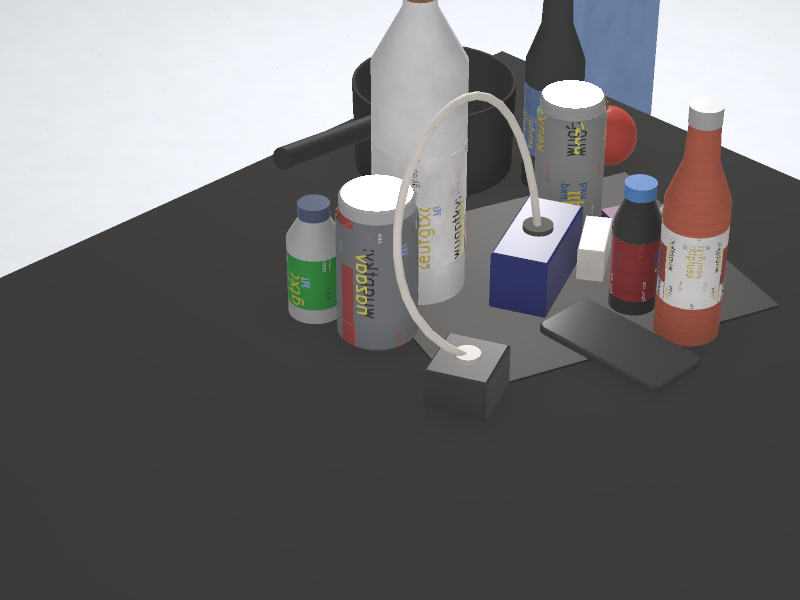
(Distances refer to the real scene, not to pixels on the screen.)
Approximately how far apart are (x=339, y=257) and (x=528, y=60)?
347 millimetres

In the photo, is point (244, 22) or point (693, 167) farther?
point (244, 22)

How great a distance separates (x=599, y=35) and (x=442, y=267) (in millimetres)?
1952

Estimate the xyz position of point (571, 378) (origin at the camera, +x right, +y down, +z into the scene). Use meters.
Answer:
(0.153, 0.070, 1.779)

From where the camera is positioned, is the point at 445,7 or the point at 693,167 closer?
the point at 693,167

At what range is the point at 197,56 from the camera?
417.7 centimetres

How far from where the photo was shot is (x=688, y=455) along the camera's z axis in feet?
5.53

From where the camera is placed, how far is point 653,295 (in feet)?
6.09

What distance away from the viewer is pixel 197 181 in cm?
373.7

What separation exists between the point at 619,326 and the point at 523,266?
104mm

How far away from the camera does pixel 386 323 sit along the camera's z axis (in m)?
1.79

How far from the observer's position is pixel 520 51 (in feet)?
13.77

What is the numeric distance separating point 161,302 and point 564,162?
0.41m

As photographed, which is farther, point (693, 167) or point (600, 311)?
point (600, 311)

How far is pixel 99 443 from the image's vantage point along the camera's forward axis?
1699 mm

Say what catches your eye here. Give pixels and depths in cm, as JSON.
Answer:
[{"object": "jar", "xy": [372, 263], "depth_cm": 175.2}, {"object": "block", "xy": [594, 248], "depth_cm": 189.3}]

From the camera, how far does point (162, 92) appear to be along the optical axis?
4040 millimetres

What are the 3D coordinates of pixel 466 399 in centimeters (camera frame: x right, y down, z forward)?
(5.7, 8.5, 171.1)
